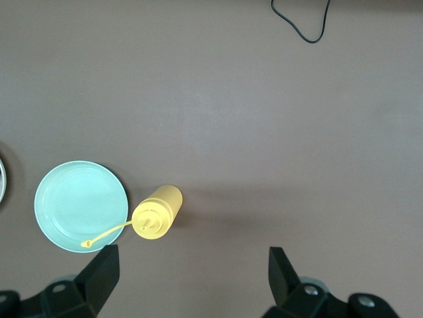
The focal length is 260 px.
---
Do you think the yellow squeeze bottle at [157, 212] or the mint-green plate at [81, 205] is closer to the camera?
The yellow squeeze bottle.
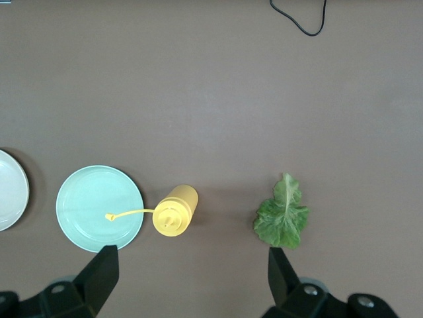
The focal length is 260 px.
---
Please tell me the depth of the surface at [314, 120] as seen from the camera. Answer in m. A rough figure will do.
Approximately 0.57 metres.
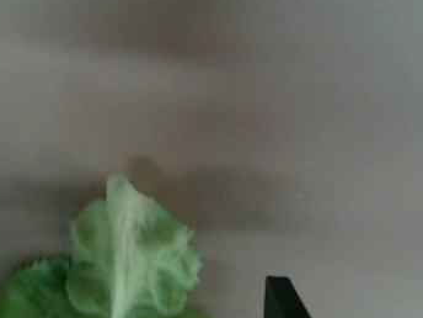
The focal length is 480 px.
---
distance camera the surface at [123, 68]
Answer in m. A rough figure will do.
Approximately 0.19 metres.
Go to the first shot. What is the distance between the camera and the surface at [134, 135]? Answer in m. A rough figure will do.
Approximately 0.56 metres.
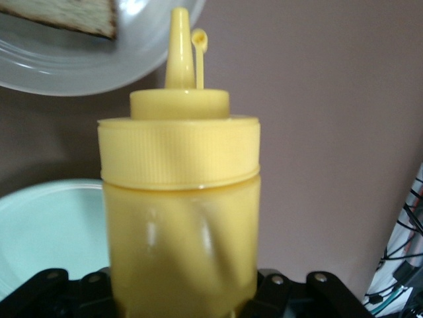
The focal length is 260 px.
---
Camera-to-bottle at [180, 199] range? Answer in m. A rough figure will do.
Approximately 0.07 metres.
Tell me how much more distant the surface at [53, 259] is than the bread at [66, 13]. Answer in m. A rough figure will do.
Approximately 0.09 metres.
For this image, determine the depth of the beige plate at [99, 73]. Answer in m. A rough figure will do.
Approximately 0.18 metres.
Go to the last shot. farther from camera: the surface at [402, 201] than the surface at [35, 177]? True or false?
True.
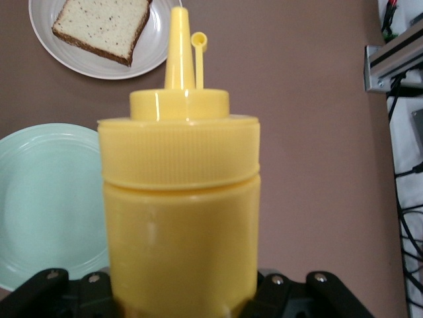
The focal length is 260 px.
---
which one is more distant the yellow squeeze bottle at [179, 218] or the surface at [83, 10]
The surface at [83, 10].
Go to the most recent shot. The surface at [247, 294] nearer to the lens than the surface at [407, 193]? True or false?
True.
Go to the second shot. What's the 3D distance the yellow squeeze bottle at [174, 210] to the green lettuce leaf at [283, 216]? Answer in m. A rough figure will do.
Approximately 0.27 metres.
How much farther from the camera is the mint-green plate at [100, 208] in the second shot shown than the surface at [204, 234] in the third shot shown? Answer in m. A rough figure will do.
0.36 metres.
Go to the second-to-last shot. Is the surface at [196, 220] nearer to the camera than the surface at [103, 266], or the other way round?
The surface at [196, 220].
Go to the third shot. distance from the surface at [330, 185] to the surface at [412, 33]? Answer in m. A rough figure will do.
Approximately 0.07 metres.
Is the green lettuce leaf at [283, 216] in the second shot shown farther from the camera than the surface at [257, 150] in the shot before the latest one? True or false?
True.
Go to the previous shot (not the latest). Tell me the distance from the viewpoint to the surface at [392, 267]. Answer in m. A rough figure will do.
Approximately 0.57 metres.
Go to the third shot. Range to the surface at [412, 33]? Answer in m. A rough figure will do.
Approximately 0.20 metres.
